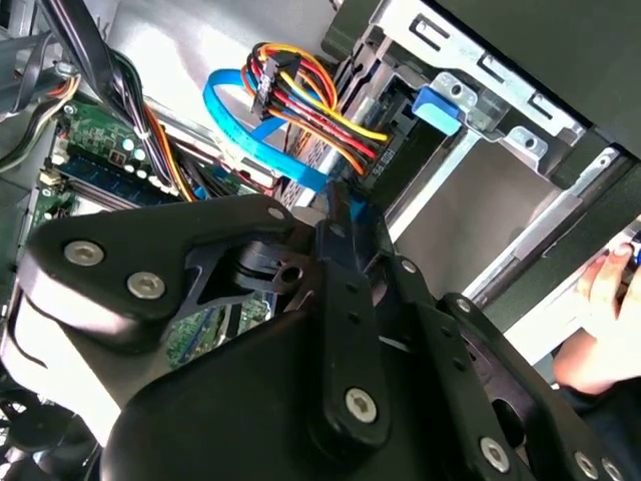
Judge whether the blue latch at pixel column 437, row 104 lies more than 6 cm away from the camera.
Yep
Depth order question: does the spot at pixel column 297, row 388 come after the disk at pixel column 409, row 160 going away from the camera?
Nope
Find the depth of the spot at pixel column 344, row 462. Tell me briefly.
The depth is 6.3 cm.
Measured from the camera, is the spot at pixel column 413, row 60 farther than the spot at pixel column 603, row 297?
Nope
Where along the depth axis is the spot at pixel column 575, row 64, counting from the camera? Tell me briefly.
It's roughly 11.5 cm from the lens.
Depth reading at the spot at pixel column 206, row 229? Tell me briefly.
Looks like 9.4 cm.
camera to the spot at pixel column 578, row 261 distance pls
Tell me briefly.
15.3 cm from the camera.
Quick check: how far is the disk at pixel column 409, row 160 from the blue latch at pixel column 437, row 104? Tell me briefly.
My estimate is 2.6 cm.
